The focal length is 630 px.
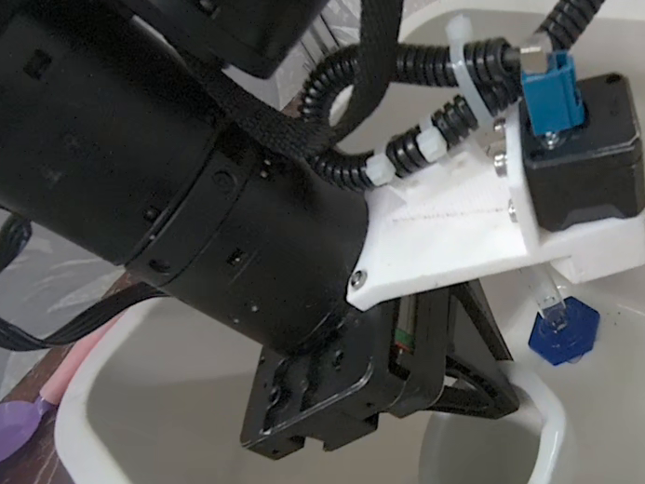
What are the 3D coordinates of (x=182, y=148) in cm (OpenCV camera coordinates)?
(-3.2, -2.1, 17.8)

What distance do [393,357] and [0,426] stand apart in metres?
0.51

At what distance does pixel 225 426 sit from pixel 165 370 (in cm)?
3.6

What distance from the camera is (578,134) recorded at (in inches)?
6.11

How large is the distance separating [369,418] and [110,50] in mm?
113

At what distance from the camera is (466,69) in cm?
16.0

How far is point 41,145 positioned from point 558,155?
0.12m

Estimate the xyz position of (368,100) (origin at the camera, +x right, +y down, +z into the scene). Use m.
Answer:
(0.014, -0.034, 0.172)

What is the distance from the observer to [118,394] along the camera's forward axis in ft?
0.83

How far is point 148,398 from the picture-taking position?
261 mm

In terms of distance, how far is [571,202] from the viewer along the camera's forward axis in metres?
0.16

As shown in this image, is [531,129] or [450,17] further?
[450,17]

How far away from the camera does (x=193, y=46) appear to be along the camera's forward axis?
170mm

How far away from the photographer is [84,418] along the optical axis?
24.0 cm

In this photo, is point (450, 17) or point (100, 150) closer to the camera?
point (100, 150)

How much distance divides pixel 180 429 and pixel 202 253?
4.28 inches

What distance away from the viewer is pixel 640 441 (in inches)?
10.94

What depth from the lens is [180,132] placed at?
178mm

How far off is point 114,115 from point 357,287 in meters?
0.07

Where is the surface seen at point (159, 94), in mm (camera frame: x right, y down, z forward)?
(-37, -34, 176)
